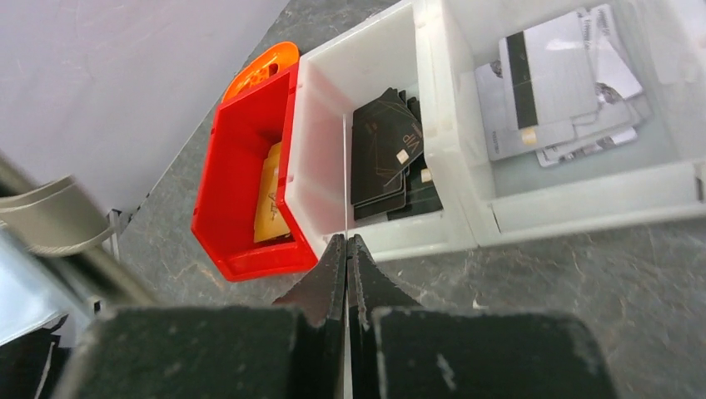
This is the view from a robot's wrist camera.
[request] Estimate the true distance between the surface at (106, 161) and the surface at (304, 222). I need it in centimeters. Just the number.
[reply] 51.8
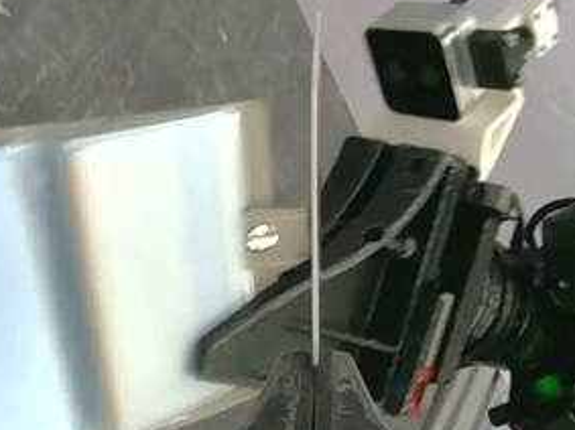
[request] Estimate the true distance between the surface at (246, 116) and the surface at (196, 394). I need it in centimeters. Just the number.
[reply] 9.3
